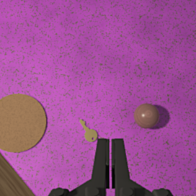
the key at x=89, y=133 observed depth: 45.5 centimeters
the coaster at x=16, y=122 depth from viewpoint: 45.9 centimeters
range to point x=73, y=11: 50.5 centimeters
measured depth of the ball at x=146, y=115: 42.4 centimeters
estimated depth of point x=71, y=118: 46.4 centimeters
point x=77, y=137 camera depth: 45.7 centimeters
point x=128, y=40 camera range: 49.2 centimeters
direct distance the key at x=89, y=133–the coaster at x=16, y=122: 11.8 centimeters
